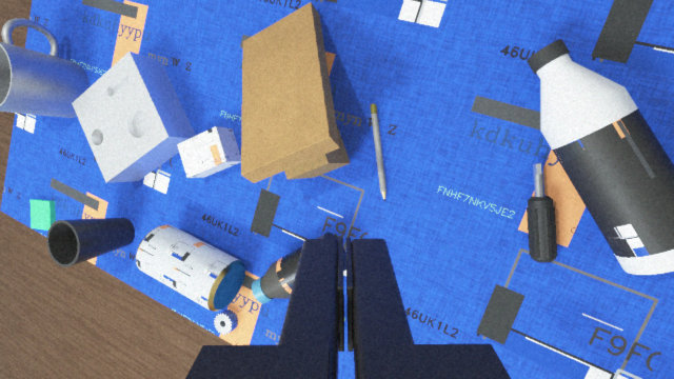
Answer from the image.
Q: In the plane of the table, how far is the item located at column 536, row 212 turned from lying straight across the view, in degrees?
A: 85
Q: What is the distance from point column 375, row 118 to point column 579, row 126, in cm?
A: 19
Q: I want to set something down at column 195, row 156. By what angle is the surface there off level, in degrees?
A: 0
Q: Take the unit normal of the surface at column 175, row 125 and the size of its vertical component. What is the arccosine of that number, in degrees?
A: 90
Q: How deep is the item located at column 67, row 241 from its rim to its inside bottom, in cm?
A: 9
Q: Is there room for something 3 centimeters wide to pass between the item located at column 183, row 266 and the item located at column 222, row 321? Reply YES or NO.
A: NO
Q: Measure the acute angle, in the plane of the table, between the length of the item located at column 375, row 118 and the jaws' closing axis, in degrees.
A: 83
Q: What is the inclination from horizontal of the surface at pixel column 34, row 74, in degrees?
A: 89
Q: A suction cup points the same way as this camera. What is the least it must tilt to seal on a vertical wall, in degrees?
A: 70
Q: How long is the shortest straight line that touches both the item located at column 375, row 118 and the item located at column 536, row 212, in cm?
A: 14
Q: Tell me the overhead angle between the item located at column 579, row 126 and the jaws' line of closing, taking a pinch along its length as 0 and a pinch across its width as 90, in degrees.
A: 62
